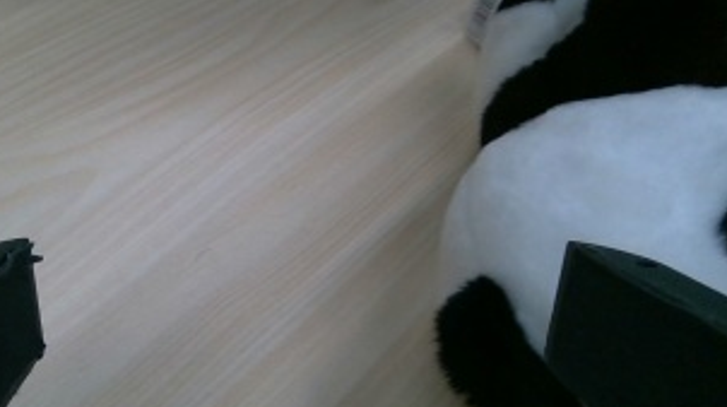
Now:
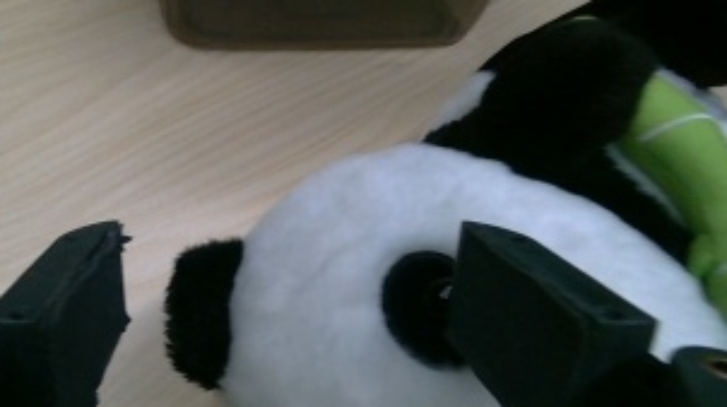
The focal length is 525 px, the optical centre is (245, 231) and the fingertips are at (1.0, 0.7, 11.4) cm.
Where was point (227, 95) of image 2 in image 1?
[89, 19]
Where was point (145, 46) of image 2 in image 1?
out of view
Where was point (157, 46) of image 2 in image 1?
out of view
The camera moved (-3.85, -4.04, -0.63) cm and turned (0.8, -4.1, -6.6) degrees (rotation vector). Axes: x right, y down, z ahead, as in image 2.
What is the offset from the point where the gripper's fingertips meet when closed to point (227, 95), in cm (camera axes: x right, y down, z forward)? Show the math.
In image 1: (89, 19)
Lens distortion: small
With the camera's turn undone = (89, 19) rotated by (-0.8, 4.1, 6.6) degrees = (154, 17)
Shift in y = 17 - 95 = -78 px
Pixels from centre = 17 - 231 = -214 px
Depth = (focal length · move down - pixels from centre · move ahead) / shift = (525 · (-4.04) - (-214) · (-0.63)) / (-78) = (-2121 - 134.82) / (-78) = -2255.82 / (-78) = 28.9 cm
Right of the camera = (x - centre x) · depth / focal length = (227 - 245) · 28.9 / 525 = -1.0 cm
Down from the camera = (y - centre y) · depth / focal length = (95 - 231) · 28.9 / 525 = -7.5 cm
From the fingertips = (right, down, depth) - fingertips = (-1.0, -7.5, 28.9) - (1.0, 0.7, 11.4) = (-2.0, -8.2, 17.5) cm
Is that point where the fingertips would close? no
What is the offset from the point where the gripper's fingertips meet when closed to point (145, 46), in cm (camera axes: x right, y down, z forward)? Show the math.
In image 1: out of view, so can't triangulate
Estimated depth ≈ 29.7 cm
Right of the camera = (x - centre x) · depth / focal length = (145 - 245) · 29.7 / 525 = -5.7 cm
Down from the camera = (y - centre y) · depth / focal length = (46 - 231) · 29.7 / 525 = -10.5 cm
From the fingertips = (right, down, depth) - fingertips = (-5.7, -10.5, 29.7) - (1.0, 0.7, 11.4) = (-6.7, -11.2, 18.3) cm
Is that point where the fingertips would close? no
